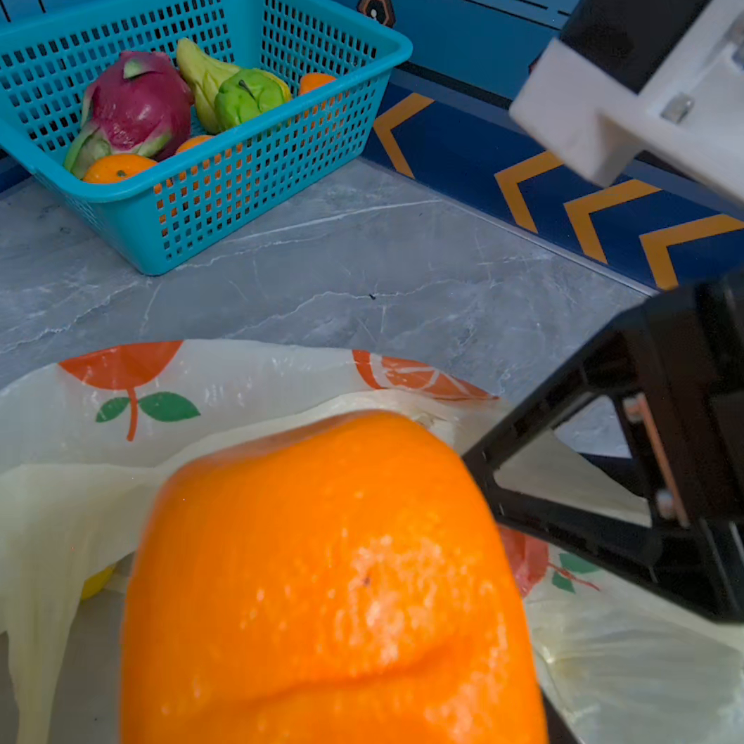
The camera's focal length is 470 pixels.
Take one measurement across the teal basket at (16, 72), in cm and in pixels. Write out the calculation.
Real span: about 30.7 cm
Edges: (22, 165), (392, 68)
Span in pixels = sqrt((392 - 22)^2 + (165 - 68)^2) = 383 px
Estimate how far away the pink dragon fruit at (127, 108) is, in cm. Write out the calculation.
Real span: about 10.4 cm
Edges: (81, 119), (191, 93)
Span in pixels = sqrt((191 - 81)^2 + (119 - 93)^2) = 113 px
Depth = focal length * real span / span in pixels = 470 * 10.4 / 113 = 43.3 cm
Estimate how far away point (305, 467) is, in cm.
6.5
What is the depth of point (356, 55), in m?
0.50
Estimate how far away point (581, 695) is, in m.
0.17
